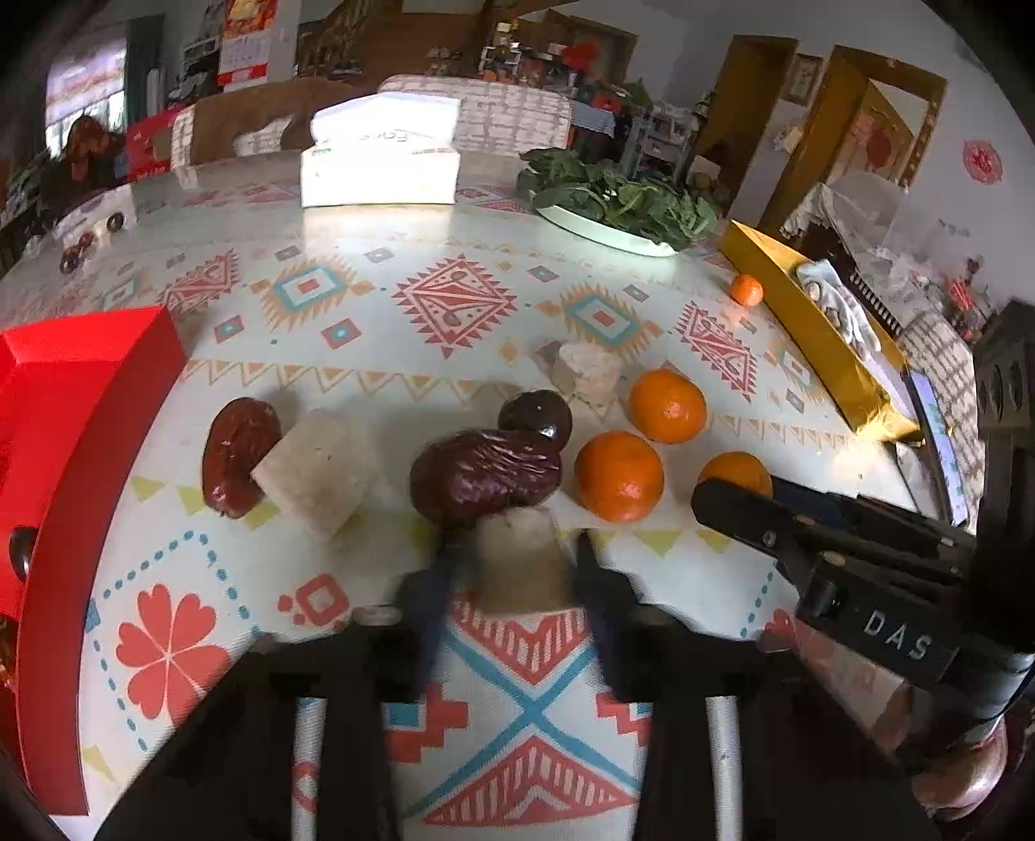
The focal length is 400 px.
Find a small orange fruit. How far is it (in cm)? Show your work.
Pixel: (620, 474)
Endpoints: (619, 431), (619, 521)
Apparent span = 521 - 431 = 90 px
Real span ≈ 3.2 cm
Distance = focal length · real span / apparent span = 400 · 3.2 / 90 = 14.2 cm
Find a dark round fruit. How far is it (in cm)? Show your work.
Pixel: (544, 413)
Endpoints: (505, 403), (572, 424)
Apparent span = √((572 - 505)² + (424 - 403)²) = 70 px
Real span ≈ 2.7 cm
Distance = focal length · real span / apparent span = 400 · 2.7 / 70 = 15.4 cm
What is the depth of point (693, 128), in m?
2.603
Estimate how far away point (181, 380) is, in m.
0.146
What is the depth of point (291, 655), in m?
0.064
